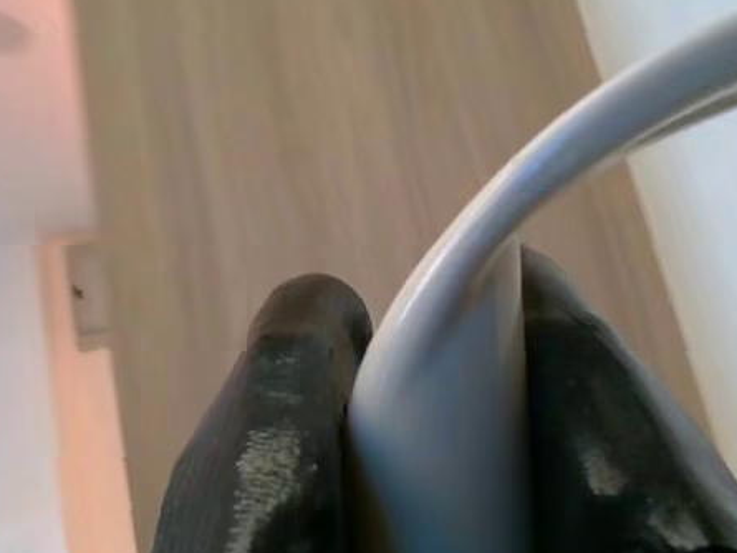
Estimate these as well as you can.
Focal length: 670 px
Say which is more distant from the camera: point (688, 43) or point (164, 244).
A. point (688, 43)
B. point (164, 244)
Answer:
B. point (164, 244)
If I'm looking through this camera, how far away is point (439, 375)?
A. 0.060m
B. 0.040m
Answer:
A. 0.060m
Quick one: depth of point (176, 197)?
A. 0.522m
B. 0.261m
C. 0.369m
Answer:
A. 0.522m
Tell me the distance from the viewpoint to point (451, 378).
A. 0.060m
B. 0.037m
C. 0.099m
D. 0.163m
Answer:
A. 0.060m
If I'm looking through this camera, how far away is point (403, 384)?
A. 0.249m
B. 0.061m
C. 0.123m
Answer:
B. 0.061m
